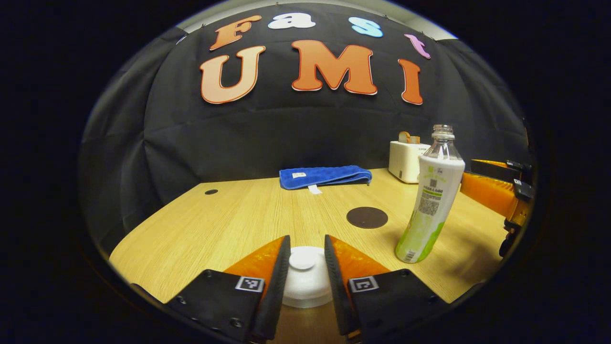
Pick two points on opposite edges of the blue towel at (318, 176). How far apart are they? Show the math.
Actual size ~ 33.7 cm
Edge pixels: (279, 179), (371, 173)
Apparent size = sqrt((371 - 279)**2 + (179 - 173)**2) = 92 px
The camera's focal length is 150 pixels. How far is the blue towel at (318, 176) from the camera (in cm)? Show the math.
Depth = focal length * actual size / apparent size = 150 * 33.7 / 92 = 54.9 cm
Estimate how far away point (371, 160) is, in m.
0.625
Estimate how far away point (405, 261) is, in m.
0.160
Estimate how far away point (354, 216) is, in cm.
32.5
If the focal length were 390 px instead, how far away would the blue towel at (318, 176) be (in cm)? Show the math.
Depth = focal length * actual size / apparent size = 390 * 33.7 / 92 = 142.9 cm
